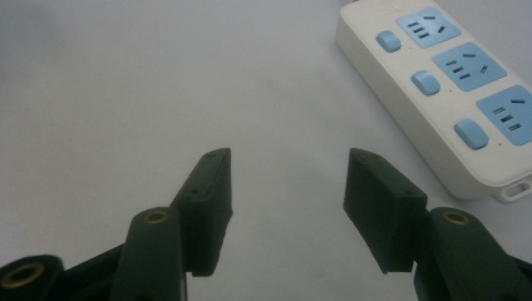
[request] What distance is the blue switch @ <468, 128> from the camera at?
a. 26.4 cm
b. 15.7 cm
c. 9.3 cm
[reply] b
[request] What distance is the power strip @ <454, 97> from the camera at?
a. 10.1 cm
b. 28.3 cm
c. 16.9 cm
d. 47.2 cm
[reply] c
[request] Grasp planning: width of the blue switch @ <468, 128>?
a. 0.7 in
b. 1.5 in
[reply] a
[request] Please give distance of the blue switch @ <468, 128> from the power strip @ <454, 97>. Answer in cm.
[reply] 2.4 cm.
